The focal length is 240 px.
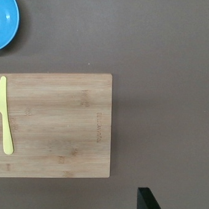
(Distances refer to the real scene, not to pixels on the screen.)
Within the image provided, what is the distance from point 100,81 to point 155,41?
14.4 centimetres

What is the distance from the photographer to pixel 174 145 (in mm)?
559

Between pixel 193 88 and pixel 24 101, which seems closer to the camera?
pixel 24 101

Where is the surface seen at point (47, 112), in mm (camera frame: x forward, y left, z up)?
(503, 123, -18)

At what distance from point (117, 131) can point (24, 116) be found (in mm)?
209

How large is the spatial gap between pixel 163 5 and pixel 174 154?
329mm

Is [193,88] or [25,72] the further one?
[193,88]

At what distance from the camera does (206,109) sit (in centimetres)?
54.8

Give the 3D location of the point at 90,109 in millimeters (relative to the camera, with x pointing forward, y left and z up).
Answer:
(510, 31, -10)

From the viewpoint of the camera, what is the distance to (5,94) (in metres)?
0.48

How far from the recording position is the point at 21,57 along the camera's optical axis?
0.49 metres

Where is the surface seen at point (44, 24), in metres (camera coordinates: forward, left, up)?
(0.477, 0.124, 0.164)

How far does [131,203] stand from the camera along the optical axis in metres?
0.58

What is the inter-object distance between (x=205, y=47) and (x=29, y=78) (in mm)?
377

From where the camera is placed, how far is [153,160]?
0.56m

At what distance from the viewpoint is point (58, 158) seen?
527 millimetres

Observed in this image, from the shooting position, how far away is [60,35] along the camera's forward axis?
1.591 feet

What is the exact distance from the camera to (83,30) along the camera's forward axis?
487mm

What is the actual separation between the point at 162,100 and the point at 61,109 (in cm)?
22.3

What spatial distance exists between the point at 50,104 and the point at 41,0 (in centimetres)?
21.4

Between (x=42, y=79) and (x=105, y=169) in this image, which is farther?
(x=105, y=169)
